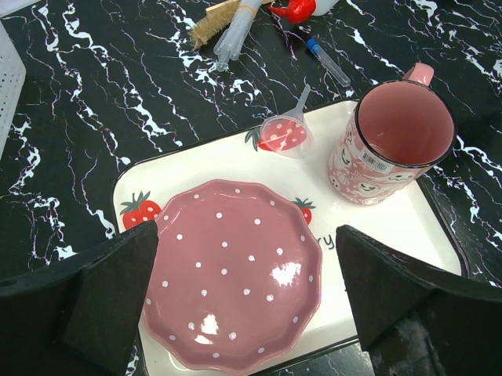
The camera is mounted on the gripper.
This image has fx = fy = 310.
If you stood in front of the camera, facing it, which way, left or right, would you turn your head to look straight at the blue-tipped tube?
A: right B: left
B
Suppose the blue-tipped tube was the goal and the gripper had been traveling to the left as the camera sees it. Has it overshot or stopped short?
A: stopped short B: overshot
B
